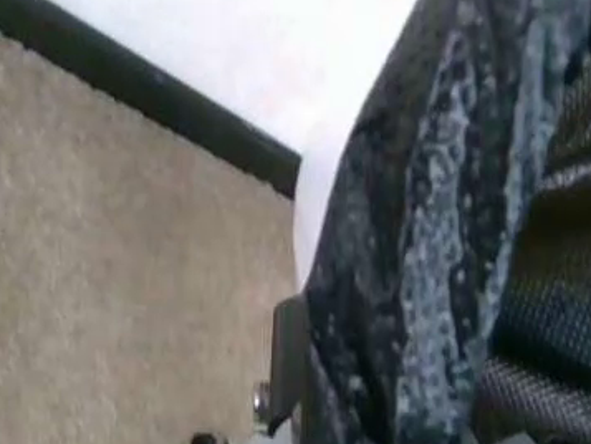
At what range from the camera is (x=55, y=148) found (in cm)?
46.6

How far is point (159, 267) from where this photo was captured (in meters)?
0.500

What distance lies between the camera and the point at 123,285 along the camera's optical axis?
1.559 ft

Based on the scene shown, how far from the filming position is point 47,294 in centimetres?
43.4

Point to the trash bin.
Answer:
(323, 188)

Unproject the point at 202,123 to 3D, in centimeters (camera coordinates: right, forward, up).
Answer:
(-9.0, 53.2, 7.2)

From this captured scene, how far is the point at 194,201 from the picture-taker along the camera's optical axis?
53.9 cm

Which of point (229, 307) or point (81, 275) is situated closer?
point (81, 275)

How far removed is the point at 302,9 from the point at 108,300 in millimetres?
245

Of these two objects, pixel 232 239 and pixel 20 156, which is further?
pixel 232 239

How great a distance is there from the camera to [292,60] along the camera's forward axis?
45.8cm

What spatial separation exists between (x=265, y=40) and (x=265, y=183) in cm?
17.0

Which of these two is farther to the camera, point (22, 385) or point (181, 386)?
point (181, 386)

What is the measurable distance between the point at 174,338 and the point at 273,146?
17.7cm

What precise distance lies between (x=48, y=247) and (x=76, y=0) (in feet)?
0.495

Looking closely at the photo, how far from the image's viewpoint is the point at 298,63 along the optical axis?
0.459m

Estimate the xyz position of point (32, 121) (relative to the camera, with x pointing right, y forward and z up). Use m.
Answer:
(-0.223, 0.459, 0.063)

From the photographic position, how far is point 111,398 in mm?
445
